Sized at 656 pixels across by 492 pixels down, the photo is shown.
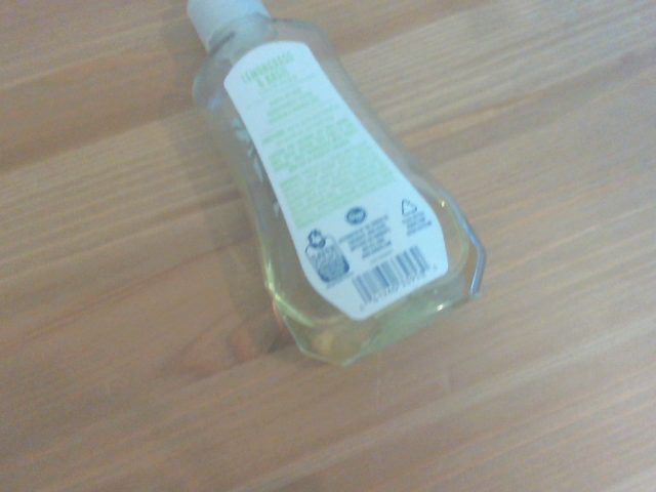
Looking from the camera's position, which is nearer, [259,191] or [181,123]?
[259,191]

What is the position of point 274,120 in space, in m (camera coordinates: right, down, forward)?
(-0.016, -0.042, 0.198)

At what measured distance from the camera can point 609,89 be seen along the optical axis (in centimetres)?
25.7

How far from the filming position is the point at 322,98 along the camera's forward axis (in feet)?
0.66

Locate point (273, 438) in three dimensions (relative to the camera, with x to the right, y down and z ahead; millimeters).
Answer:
(-19, 67, 225)

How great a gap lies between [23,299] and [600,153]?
22.9cm

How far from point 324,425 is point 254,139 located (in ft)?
0.35

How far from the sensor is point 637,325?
0.24 m

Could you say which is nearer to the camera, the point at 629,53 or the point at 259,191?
the point at 259,191

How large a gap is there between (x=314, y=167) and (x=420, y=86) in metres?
0.08

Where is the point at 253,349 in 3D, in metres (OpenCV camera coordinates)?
(-0.026, 0.036, 0.230)

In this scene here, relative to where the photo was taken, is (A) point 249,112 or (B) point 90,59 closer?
(A) point 249,112

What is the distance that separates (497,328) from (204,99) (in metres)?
0.14

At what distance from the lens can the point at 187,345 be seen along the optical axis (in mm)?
228

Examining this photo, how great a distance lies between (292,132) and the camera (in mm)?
197

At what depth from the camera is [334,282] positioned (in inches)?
7.47

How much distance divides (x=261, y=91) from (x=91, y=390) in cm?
12.1

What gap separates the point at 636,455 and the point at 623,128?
0.13 metres

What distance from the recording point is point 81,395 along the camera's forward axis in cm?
22.3

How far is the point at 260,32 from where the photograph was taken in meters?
0.21

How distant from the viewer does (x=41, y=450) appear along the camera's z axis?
220 mm
